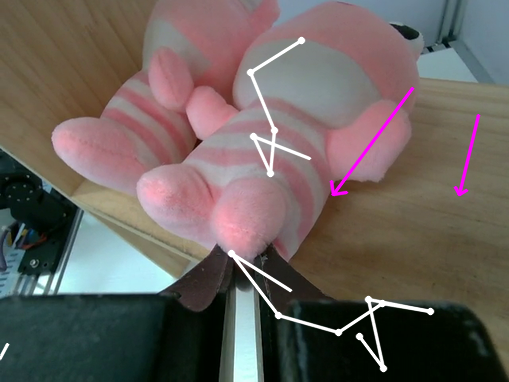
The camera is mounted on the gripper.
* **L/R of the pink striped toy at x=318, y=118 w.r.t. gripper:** Right.
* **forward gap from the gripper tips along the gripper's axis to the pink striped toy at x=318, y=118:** 5.2 centimetres.
